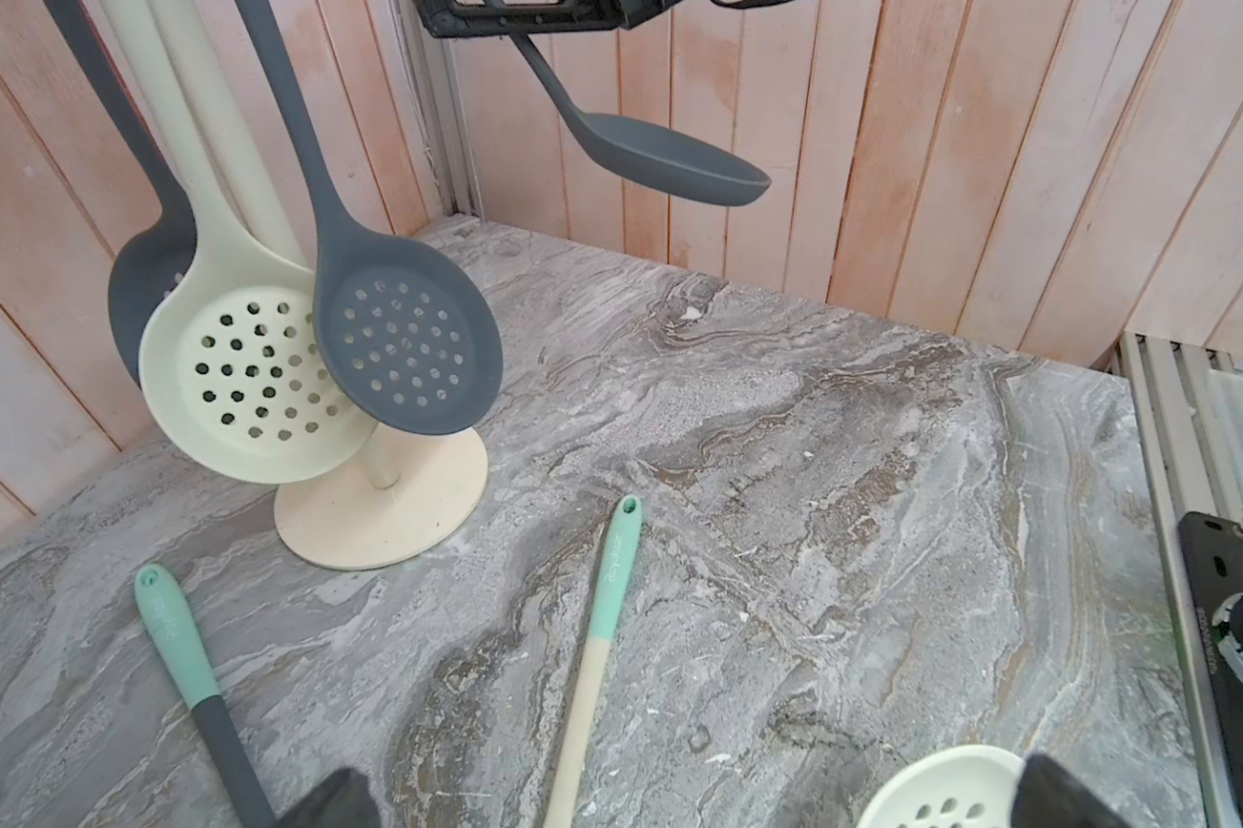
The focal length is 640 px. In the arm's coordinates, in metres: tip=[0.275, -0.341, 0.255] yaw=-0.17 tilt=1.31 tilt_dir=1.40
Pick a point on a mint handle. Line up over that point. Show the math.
Mint handle: at (155, 586)
Spot straight below the gripper: below the picture
Offset right in the picture ≈ -0.314 m
Offset up in the picture ≈ 0.181 m
Picture right, in the arm's axes = (cos(yaw), sin(yaw)) = (cos(-0.17), sin(-0.17)) = (0.986, -0.169)
Picture up, in the arm's axes = (-sin(yaw), cos(yaw)) = (0.169, 0.986)
Move = offset right × picture right + offset up × picture up = -0.314 × (0.986, -0.169) + 0.181 × (0.169, 0.986) = (-0.279, 0.232) m
New position = tip + move = (0.275, -0.341) + (-0.279, 0.232) = (-0.004, -0.109) m
Length of the move = √((-0.279)² + 0.232²) = 0.363 m
Lined up before moving (within 0.02 m)? 0.363 ≥ 0.02, so no
